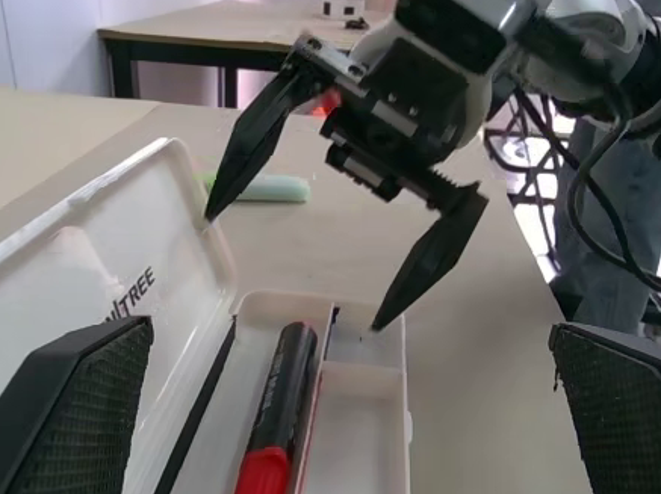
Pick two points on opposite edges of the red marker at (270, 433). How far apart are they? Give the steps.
Physical size ≈ 1.7 cm
Opposite edges: (253, 429), (296, 440)
Size in pixels = √((296 − 253)² + (440 − 429)²) = 44 px
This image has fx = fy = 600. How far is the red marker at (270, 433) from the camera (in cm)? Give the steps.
Depth = focal length × physical size / size in pixels = 600 × 1.7 / 44 = 23.2 cm
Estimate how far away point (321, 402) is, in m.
0.26
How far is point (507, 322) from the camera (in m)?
0.34
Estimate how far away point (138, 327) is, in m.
0.10
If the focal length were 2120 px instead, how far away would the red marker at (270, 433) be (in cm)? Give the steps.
Depth = focal length × physical size / size in pixels = 2120 × 1.7 / 44 = 81.9 cm
